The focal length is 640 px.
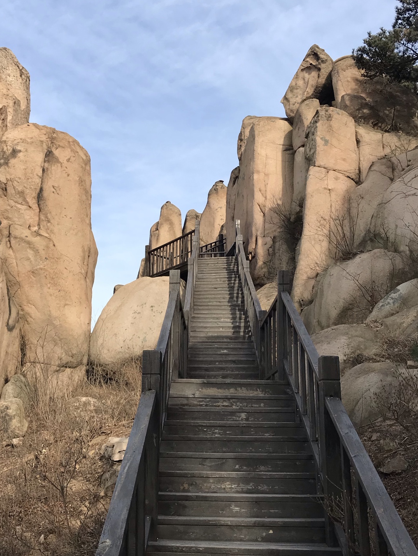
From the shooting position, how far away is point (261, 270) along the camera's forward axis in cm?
2018

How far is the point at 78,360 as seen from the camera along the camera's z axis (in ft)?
51.8

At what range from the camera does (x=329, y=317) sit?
13.5 metres

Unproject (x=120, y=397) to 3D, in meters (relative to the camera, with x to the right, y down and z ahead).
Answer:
(-1.74, 2.35, 12.68)

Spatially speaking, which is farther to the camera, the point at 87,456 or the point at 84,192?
the point at 84,192

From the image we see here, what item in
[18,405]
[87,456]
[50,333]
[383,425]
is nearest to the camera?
[383,425]

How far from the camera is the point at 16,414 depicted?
12501 millimetres

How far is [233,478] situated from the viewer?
18.7 feet

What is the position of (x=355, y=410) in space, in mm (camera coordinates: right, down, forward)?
(1722, 1553, 7668)

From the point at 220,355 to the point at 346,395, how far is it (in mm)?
3437

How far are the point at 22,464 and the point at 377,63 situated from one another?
15.7m

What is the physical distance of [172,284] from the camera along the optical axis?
28.2 feet

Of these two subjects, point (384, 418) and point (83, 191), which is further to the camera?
point (83, 191)

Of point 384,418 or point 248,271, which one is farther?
point 248,271

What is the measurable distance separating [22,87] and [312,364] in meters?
15.2

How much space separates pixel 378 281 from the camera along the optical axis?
43.2ft

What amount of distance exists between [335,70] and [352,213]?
697 cm

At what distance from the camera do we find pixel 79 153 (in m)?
16.9

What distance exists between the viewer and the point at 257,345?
10582 mm

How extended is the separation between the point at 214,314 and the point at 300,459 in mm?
8499

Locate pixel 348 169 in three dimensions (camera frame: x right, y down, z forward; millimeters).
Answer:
(4036, -3153, 18505)

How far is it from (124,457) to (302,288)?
12454 mm

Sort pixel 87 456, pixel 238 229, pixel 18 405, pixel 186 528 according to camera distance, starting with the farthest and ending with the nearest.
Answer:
pixel 238 229, pixel 18 405, pixel 87 456, pixel 186 528
